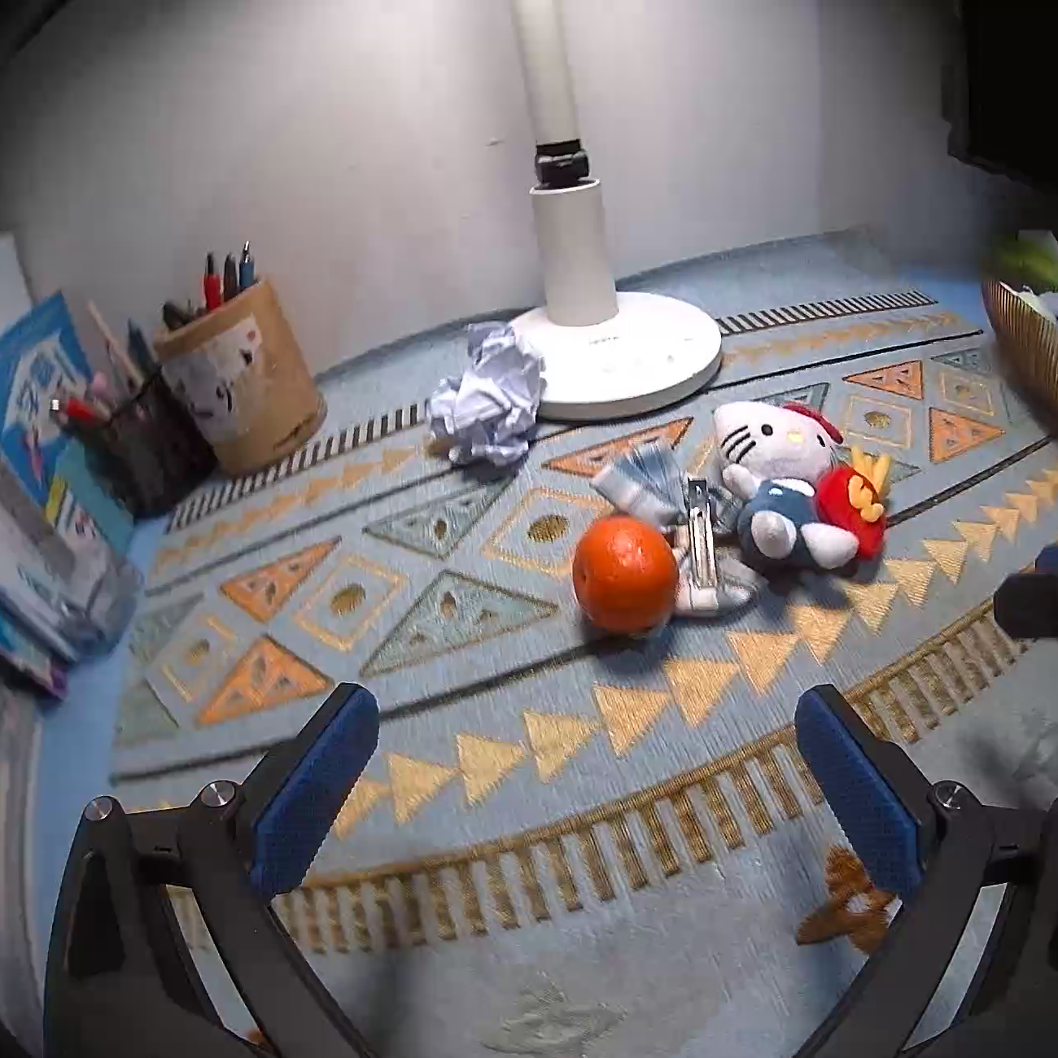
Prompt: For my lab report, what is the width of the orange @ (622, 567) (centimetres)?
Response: My estimate is 3.5 cm.

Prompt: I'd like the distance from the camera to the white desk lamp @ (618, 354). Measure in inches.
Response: 11.4 in, roughly.

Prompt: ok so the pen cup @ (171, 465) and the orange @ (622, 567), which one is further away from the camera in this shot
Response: That would be the pen cup.

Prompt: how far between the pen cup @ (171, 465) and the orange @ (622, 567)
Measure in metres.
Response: I'd say 0.360 m.

